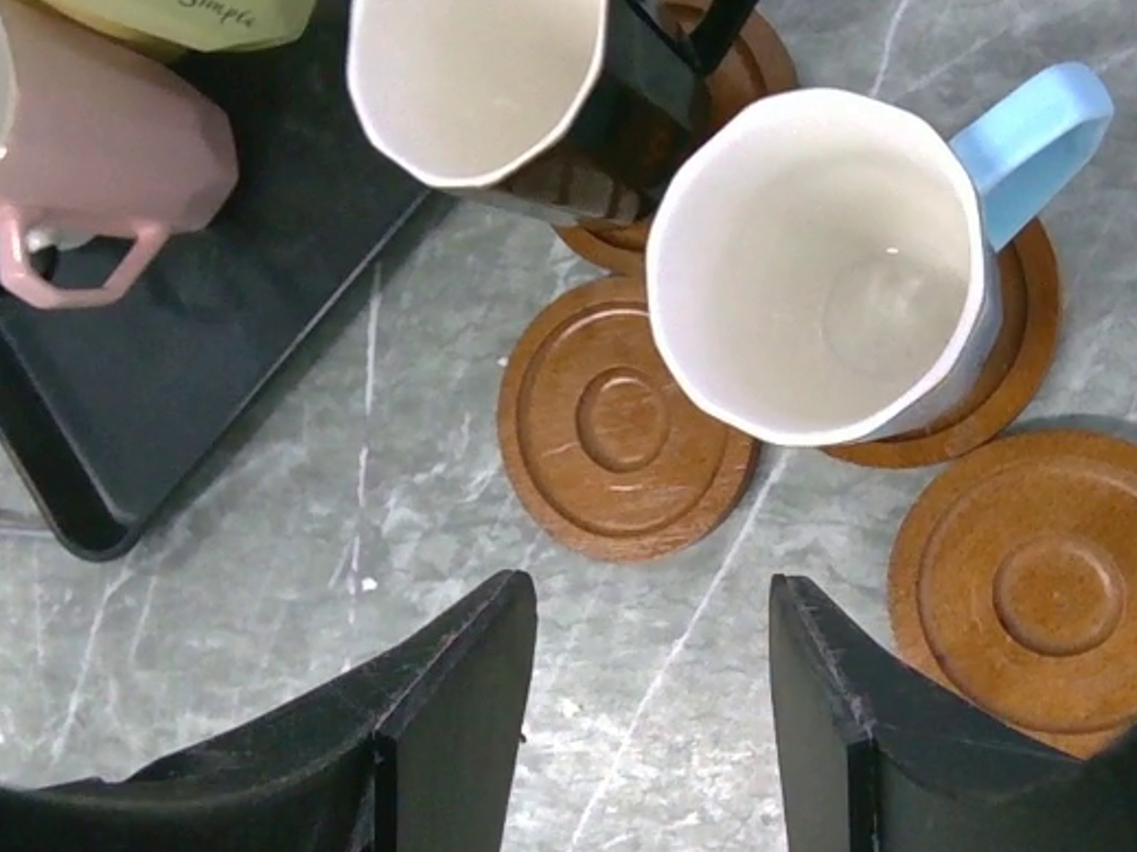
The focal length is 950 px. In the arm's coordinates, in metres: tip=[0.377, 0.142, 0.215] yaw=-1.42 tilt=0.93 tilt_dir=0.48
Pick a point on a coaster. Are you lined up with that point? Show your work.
Coaster: pixel (1067, 574)
Going straight down, the gripper lands at: (900, 519)
Error right in the image: about 0.054 m
Error up in the image: about -0.017 m
Image right, in the arm's axes = (cos(yaw), sin(yaw)) = (cos(-1.42), sin(-1.42)) = (0.150, -0.989)
Image up, in the arm's axes = (-sin(yaw), cos(yaw)) = (0.989, 0.150)
Move = error right * image right + error up * image up = 0.054 * (0.150, -0.989) + (-0.017) * (0.989, 0.150) = (-0.009, -0.056) m
Target = tip + move = (0.377, 0.142) + (-0.009, -0.056) = (0.368, 0.086) m
Distance to move = sqrt((-0.009)^2 + (-0.056)^2) = 0.057 m
Lined up (within 0.02 m)? 0.057 >= 0.02, so no
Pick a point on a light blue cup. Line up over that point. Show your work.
Light blue cup: pixel (835, 224)
Going straight down, the gripper lands at: (900, 519)
Error right in the image: about -0.010 m
Error up in the image: about 0.090 m
Image right, in the arm's axes = (cos(yaw), sin(yaw)) = (cos(-1.42), sin(-1.42)) = (0.150, -0.989)
Image up, in the arm's axes = (-sin(yaw), cos(yaw)) = (0.989, 0.150)
Move = error right * image right + error up * image up = -0.010 * (0.150, -0.989) + 0.090 * (0.989, 0.150) = (0.088, 0.023) m
Target = tip + move = (0.377, 0.142) + (0.088, 0.023) = (0.465, 0.165) m
Distance to move = sqrt(0.088^2 + 0.023^2) = 0.091 m
Already lined up (within 0.02 m)? 0.091 >= 0.02, so no
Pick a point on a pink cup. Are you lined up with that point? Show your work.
Pink cup: pixel (40, 128)
Going straight down, the gripper lands at: (900, 519)
Error right in the image: about -0.295 m
Error up in the image: about 0.144 m
Image right, in the arm's axes = (cos(yaw), sin(yaw)) = (cos(-1.42), sin(-1.42)) = (0.150, -0.989)
Image up, in the arm's axes = (-sin(yaw), cos(yaw)) = (0.989, 0.150)
Move = error right * image right + error up * image up = -0.295 * (0.150, -0.989) + 0.144 * (0.989, 0.150) = (0.098, 0.313) m
Target = tip + move = (0.377, 0.142) + (0.098, 0.313) = (0.475, 0.455) m
Distance to move = sqrt(0.098^2 + 0.313^2) = 0.328 m
Lined up (within 0.02 m)? 0.328 >= 0.02, so no
